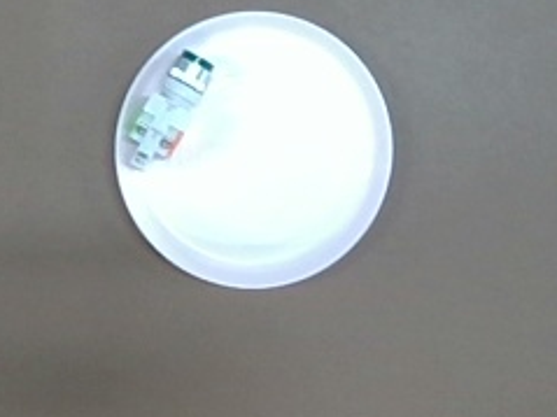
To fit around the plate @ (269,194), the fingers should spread 18.7 centimeters.
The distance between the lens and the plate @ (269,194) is 62.4 centimeters.
